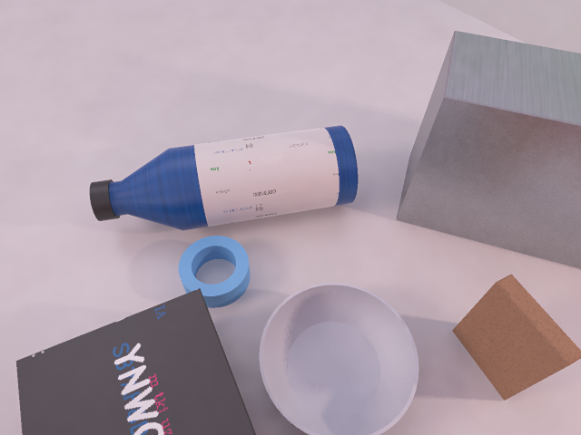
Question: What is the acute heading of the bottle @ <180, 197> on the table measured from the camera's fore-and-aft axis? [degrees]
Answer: 76

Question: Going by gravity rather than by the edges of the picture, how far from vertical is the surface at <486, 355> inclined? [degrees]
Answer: 0

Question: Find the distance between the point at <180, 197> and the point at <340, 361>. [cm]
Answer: 15.7

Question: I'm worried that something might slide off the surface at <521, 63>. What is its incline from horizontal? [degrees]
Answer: 0

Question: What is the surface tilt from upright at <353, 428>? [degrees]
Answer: 40

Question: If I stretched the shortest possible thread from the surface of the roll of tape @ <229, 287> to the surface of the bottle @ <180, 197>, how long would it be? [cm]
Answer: 0.9

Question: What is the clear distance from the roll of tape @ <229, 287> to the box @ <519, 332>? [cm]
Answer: 14.9

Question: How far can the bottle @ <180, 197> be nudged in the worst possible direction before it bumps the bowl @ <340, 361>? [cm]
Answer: 6.7

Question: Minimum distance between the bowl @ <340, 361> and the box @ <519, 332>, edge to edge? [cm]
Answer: 4.1

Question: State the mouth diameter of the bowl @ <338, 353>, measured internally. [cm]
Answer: 9.2

